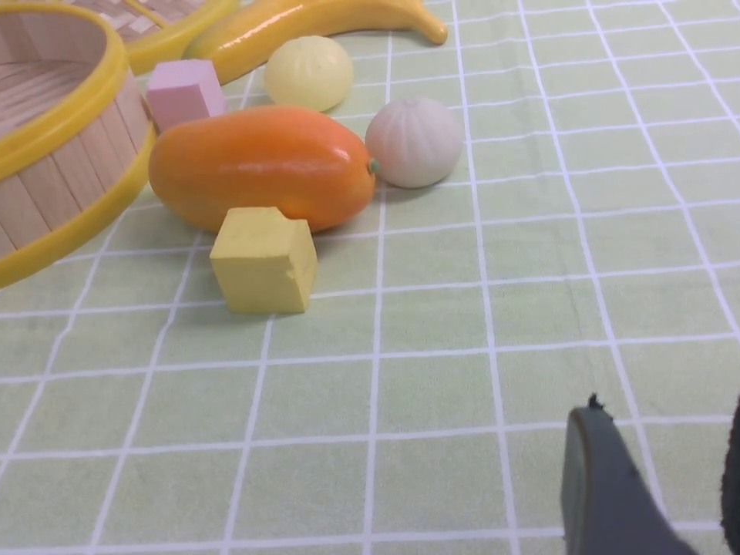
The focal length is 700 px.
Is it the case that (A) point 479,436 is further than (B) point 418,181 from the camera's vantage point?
No

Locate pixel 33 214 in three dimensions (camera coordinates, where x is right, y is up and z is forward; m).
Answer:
(-0.164, 0.031, 0.349)

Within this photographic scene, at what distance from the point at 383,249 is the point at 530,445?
0.419 ft

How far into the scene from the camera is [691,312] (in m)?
0.285

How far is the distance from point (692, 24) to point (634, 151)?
0.161 meters

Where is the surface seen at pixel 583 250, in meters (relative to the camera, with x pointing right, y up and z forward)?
(0.098, 0.012, 0.320)

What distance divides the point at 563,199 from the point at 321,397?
16.3 cm

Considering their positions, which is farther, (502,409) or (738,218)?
(738,218)

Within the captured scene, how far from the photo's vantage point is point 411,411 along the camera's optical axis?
0.267 m

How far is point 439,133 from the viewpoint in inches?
13.92

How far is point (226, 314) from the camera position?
1.050ft

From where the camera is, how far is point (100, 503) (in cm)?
25.7

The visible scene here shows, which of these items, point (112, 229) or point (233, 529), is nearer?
point (233, 529)

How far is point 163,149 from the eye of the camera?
0.343 metres

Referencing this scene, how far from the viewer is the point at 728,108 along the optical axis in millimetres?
391

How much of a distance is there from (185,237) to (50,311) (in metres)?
0.073

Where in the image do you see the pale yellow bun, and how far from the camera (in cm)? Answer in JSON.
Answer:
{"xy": [307, 73], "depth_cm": 42.4}

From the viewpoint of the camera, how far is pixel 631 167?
0.362m
